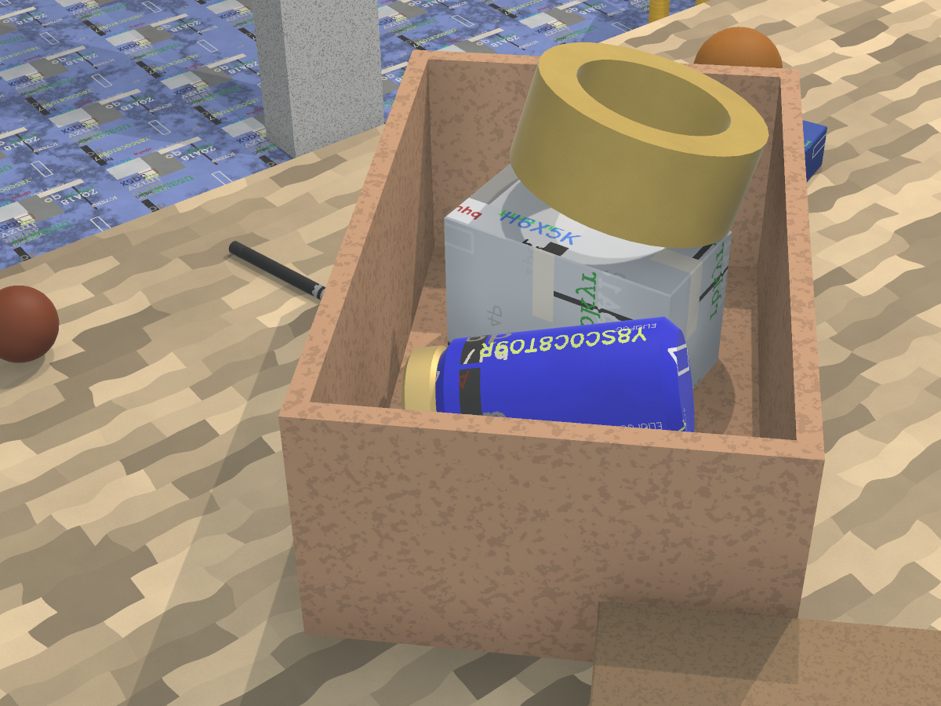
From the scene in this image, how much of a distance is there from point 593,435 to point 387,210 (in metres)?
0.20

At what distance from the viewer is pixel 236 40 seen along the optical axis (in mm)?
2647

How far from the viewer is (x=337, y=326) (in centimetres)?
61.6

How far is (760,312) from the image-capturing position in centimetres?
79.2

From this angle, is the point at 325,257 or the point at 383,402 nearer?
the point at 383,402

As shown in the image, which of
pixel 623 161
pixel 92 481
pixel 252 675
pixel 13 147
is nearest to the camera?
pixel 252 675

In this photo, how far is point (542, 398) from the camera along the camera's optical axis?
63.0 centimetres

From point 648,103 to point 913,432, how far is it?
0.675 feet

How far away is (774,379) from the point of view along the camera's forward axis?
26.44 inches

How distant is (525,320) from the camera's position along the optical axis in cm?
74.9

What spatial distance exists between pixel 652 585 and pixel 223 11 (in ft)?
7.59

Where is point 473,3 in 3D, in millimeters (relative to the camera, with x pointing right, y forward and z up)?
(5, 2750, 630)

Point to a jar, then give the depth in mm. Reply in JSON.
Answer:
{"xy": [561, 376], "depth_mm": 630}

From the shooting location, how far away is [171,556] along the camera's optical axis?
67.9 centimetres

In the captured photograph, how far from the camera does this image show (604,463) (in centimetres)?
56.0

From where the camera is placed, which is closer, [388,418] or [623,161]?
[388,418]

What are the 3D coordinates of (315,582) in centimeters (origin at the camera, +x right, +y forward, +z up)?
(-6.3, 62.1, -9.3)

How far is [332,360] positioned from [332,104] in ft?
5.74
